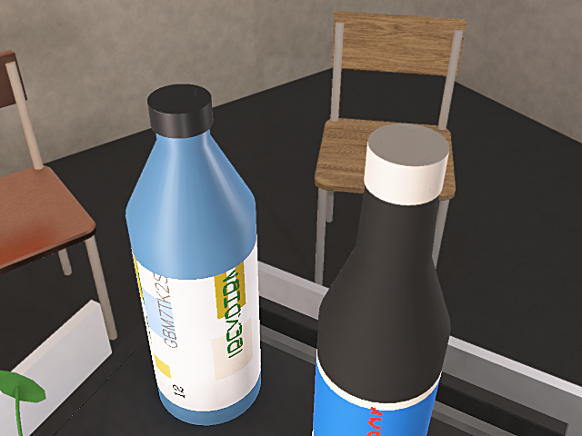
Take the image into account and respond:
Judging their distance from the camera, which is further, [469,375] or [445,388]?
[469,375]

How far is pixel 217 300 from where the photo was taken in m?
0.349

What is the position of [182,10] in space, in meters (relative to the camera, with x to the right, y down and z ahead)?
(-0.492, -0.940, 2.971)

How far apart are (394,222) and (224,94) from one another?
125.94 inches

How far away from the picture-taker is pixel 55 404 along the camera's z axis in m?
1.131

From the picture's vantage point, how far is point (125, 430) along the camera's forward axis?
0.411 meters

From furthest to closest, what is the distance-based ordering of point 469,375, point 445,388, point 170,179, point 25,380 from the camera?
point 469,375 > point 25,380 > point 445,388 > point 170,179

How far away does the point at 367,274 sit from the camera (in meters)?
0.267

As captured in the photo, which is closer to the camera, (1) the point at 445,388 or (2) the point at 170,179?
(2) the point at 170,179

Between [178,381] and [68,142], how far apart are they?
2.771 m

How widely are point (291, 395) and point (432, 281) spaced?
0.192 m

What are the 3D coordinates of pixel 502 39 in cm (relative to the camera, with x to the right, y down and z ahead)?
(105.0, -88.7, 326.0)

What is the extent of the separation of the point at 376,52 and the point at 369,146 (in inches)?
79.47

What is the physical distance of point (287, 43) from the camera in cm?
344.4

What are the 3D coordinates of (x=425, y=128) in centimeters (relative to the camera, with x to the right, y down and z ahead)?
(5.1, -3.4, 25.1)

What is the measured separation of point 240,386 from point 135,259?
110 millimetres

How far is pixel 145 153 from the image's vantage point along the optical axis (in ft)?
9.874

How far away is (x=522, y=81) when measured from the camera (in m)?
3.256

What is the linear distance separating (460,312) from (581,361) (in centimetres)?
40.1

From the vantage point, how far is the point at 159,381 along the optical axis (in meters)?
0.408

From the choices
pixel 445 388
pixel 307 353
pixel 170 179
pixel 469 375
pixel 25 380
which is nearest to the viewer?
pixel 170 179

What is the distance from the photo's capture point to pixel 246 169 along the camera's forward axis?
291.7cm
